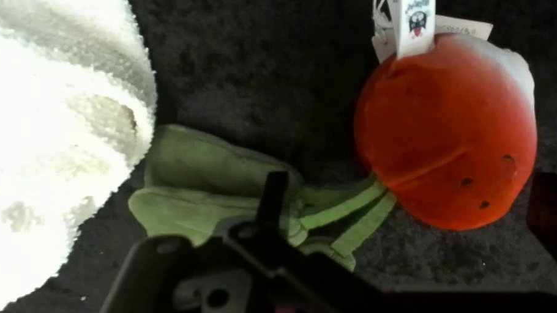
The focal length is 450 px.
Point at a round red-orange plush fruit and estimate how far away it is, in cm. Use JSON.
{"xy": [445, 123], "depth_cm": 16.5}
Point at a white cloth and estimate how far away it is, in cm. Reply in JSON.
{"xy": [45, 86], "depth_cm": 16.9}
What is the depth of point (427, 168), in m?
0.17
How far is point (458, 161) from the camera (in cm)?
16.5
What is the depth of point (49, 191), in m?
0.18
